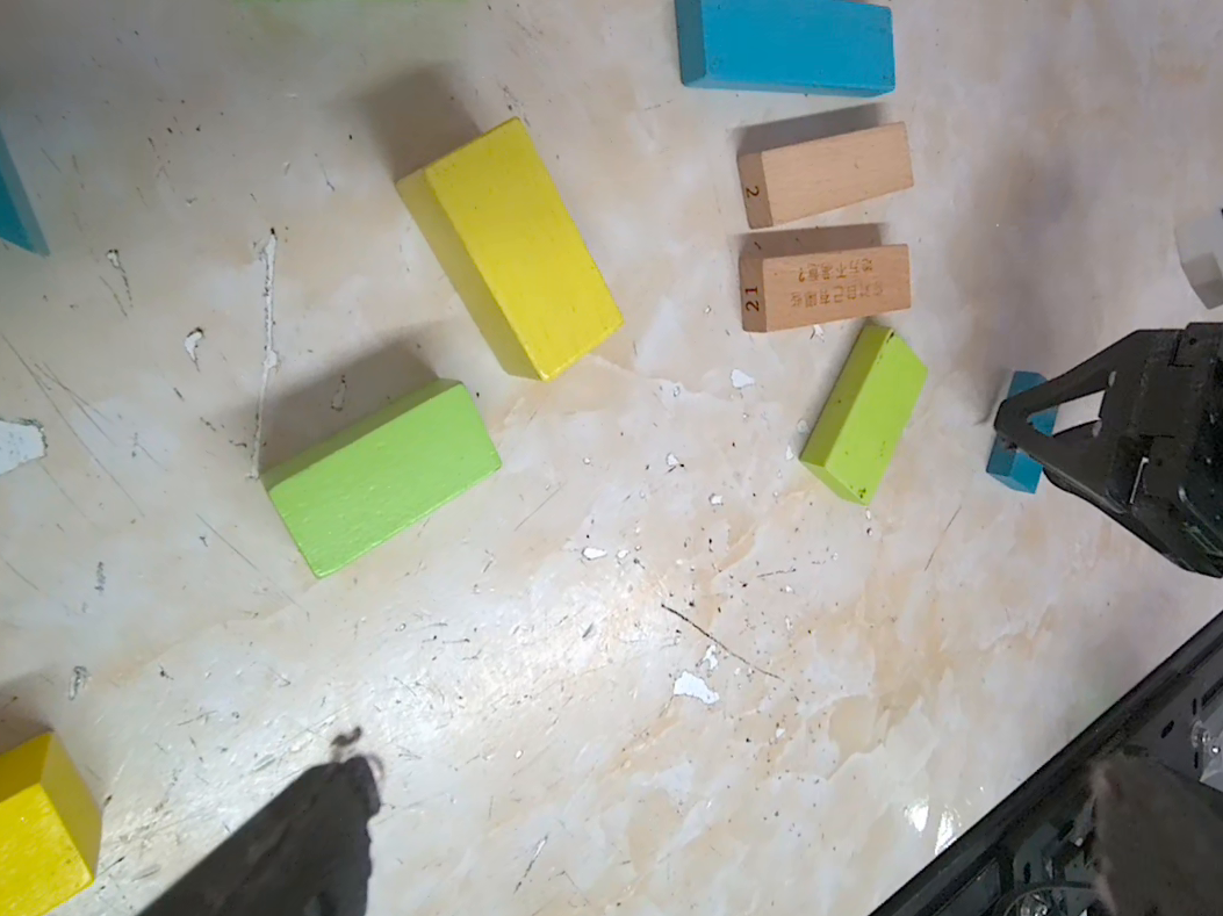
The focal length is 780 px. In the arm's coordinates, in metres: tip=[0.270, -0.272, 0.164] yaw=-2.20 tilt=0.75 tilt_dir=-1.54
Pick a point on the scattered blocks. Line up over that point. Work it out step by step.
Scattered blocks: pixel (506, 246)
Where the gripper would land: (399, 548)
Error right in the image ≈ 0.020 m
Error up in the image ≈ 0.078 m
Image right, in the arm's axes = (cos(yaw), sin(yaw)) = (cos(-2.20), sin(-2.20)) = (-0.589, -0.808)
Image up, in the arm's axes = (-sin(yaw), cos(yaw)) = (0.808, -0.589)
Move = error right × image right + error up × image up = 0.020 × (-0.589, -0.808) + 0.078 × (0.808, -0.589) = (0.051, -0.062) m
New position = tip + move = (0.270, -0.272) + (0.051, -0.062) = (0.321, -0.334) m
Length of the move = √(0.051² + (-0.062)²) = 0.080 m
Lined up before moving (within 0.02 m)? 0.080 ≥ 0.02, so no
